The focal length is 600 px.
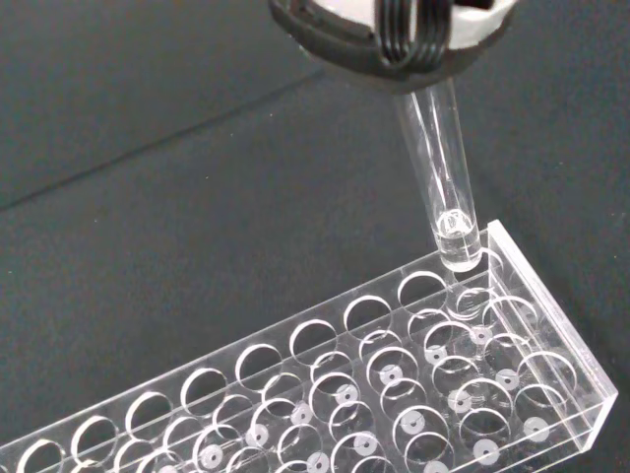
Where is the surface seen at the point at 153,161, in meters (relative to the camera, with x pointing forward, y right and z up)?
(0.425, -0.116, 0.054)

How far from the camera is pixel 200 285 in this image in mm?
358

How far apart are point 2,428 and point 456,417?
0.249m

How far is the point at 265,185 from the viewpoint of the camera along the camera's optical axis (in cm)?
38.7

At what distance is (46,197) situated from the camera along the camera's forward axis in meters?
0.432

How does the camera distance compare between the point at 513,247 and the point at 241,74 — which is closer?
the point at 513,247

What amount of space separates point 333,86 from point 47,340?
0.247m

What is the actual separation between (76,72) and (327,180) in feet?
0.865

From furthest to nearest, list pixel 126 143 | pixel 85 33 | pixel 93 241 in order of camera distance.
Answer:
pixel 85 33 → pixel 126 143 → pixel 93 241

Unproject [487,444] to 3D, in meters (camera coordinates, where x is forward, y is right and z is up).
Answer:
(0.268, 0.075, -0.092)

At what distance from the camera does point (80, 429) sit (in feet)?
0.811

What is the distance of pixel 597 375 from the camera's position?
0.206 m

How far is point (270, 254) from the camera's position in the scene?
357 millimetres

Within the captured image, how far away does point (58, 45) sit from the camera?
533 mm

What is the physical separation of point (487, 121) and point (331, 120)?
0.331ft

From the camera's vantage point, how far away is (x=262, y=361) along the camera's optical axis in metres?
0.291

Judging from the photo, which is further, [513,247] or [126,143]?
[126,143]

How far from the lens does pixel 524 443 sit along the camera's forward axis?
265 millimetres

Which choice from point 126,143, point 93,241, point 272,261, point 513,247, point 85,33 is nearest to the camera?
point 513,247

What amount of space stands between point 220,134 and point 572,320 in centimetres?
25.6

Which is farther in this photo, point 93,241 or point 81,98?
point 81,98

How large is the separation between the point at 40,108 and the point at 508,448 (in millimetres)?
428

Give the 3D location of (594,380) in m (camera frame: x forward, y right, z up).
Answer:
(0.207, 0.094, -0.049)
